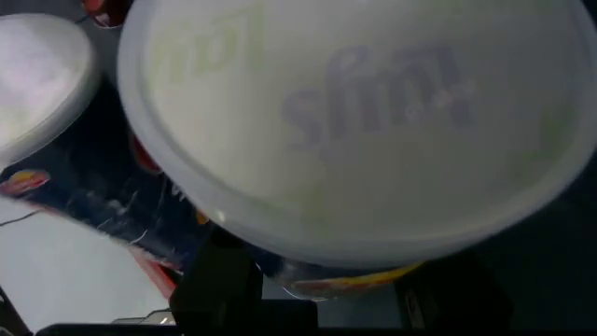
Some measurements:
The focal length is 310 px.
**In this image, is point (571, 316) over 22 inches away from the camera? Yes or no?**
No

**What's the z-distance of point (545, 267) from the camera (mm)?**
255 millimeters

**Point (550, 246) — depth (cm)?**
26.2 centimeters

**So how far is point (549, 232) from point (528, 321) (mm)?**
82 millimeters

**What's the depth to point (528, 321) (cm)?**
23.6 centimeters

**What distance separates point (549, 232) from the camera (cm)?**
26.8 centimeters

